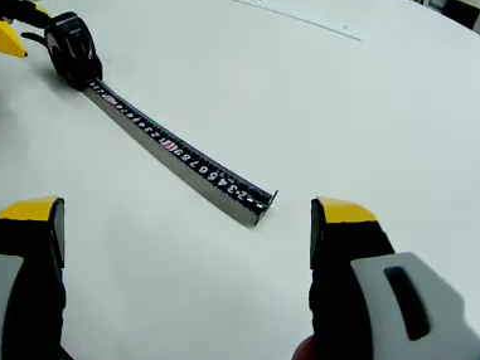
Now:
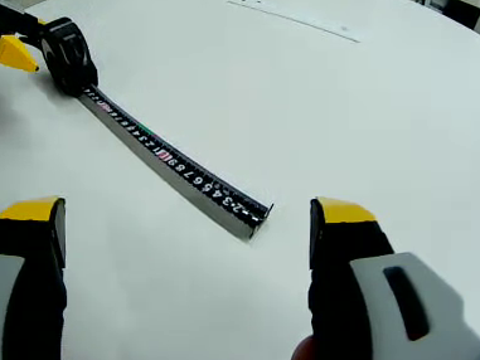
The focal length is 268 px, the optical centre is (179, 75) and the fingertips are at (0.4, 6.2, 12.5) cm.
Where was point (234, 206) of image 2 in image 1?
[239, 194]
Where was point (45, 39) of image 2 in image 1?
[51, 33]
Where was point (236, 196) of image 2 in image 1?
[240, 184]
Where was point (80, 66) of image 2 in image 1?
[85, 60]
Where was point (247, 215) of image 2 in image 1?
[252, 203]
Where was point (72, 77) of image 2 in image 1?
[77, 71]
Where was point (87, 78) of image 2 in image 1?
[92, 72]
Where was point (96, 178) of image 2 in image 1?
[102, 169]
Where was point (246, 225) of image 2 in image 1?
[251, 212]
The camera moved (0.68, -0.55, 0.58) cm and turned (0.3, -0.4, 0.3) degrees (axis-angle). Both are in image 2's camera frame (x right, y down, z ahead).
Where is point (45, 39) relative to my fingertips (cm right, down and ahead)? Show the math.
Same point in image 1: (51, 33)
Lens distortion: too large to triangulate
Depth by eye ~ 29.3 cm
Right of the camera ~ -16.1 cm
Down from the camera ~ -4.4 cm
From the fingertips = (right, down, depth) - fingertips = (-16.1, -4.4, 29.3) - (0.4, 6.2, 12.5) = (-16.5, -10.6, 16.8) cm
Would the fingertips close on that exact spot? no
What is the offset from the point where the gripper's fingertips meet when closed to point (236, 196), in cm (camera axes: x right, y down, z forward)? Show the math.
Same point in image 1: (240, 184)
Lens distortion: noticeable, but triangulation still works here
Without the rotation = (240, 184) rotated by (-0.3, 0.4, -0.3) degrees = (243, 185)
Parallax in y = 185 - 196 = -11 px
Pixels from centre = 185 - 75 = 110 px
Depth = (focal length * move down - pixels from centre * move ahead) / parallax = (268 * (-0.55) - 110 * 0.58) / (-11) = (-147.4 - 63.8) / (-11) = -211.2 / (-11) = 19.2 cm
Right of the camera ~ 4.5 cm
Down from the camera ~ 9.5 cm
From the fingertips = (right, down, depth) - fingertips = (4.5, 9.5, 19.2) - (0.4, 6.2, 12.5) = (4.1, 3.3, 6.7) cm
Would the fingertips close on that exact spot? no
